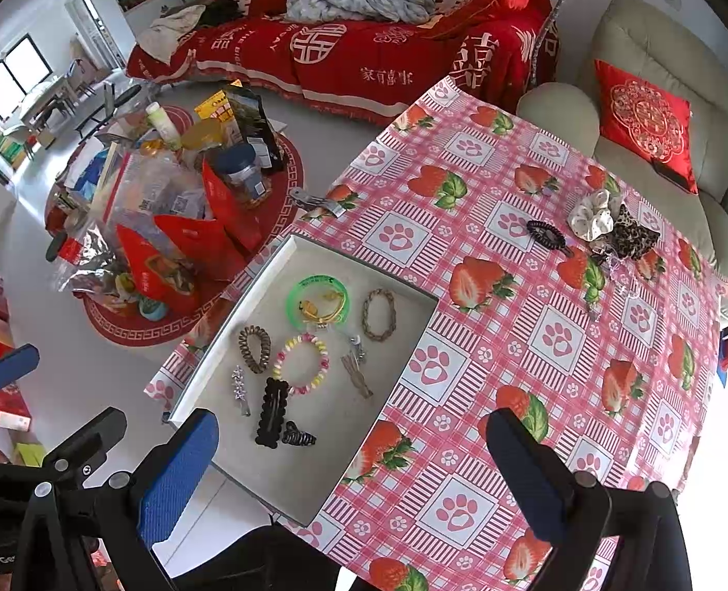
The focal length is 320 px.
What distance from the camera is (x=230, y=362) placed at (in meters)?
0.37

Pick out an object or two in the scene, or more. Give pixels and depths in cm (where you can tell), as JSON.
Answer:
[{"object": "red-covered sofa", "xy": [359, 46]}, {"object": "strawberry-print tablecloth", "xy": [540, 331], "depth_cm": 36.0}, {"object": "shallow grey tray", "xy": [333, 434], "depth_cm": 32.6}, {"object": "white scrunchie", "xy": [590, 216], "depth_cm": 39.7}, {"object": "black coil hair tie", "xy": [546, 234]}, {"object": "leopard scrunchie", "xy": [632, 237]}]

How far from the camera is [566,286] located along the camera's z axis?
382 mm

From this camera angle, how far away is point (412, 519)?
284 mm

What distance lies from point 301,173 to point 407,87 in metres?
0.62

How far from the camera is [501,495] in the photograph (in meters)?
0.28

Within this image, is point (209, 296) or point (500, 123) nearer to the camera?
point (500, 123)

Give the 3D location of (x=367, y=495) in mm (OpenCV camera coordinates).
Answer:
(6, 218, 300)

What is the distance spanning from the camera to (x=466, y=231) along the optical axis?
42.6cm

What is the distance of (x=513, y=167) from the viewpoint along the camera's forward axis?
47.9 cm

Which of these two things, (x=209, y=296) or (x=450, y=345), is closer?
(x=450, y=345)

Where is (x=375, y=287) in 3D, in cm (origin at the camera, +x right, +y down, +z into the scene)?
(1.5, -1.0, 39.4)

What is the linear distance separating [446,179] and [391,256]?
170 mm

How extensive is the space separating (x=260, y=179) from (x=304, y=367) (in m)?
0.51

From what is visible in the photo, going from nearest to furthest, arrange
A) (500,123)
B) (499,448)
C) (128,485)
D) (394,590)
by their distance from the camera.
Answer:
1. (128,485)
2. (499,448)
3. (394,590)
4. (500,123)

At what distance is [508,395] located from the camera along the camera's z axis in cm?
33.2

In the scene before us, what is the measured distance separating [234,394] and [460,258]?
337 millimetres

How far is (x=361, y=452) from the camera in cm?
32.0
